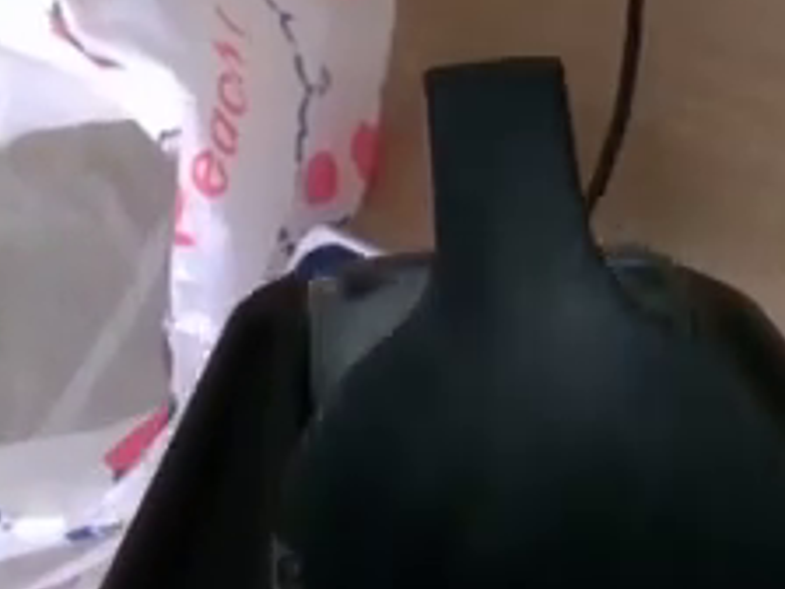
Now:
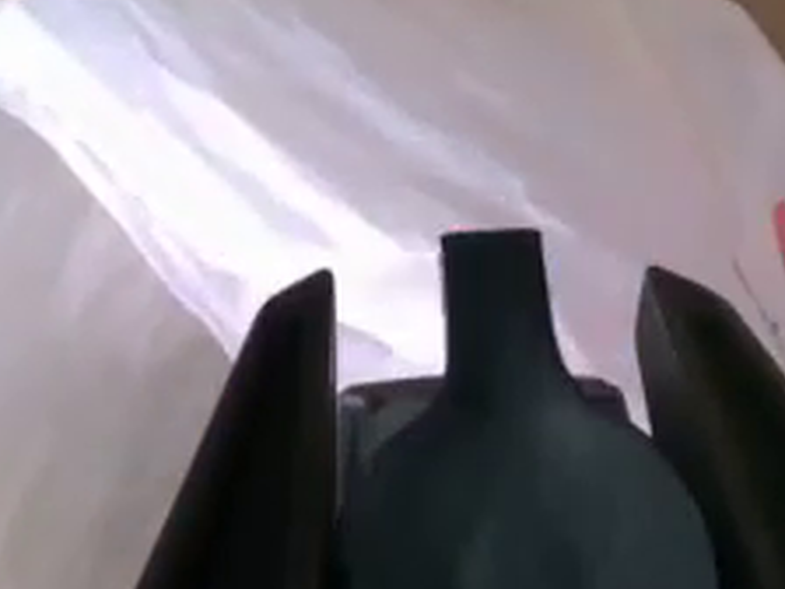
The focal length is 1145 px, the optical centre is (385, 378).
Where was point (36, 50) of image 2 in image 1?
out of view
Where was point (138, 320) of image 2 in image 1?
out of view
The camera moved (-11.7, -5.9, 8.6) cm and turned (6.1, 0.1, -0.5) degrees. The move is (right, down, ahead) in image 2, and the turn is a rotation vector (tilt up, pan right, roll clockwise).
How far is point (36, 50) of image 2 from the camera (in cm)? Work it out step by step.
Same point in image 1: out of view, so can't triangulate
Estimated depth ≈ 26.9 cm
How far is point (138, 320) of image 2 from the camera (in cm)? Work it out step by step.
Same point in image 1: out of view, so can't triangulate
Estimated depth ≈ 37.7 cm
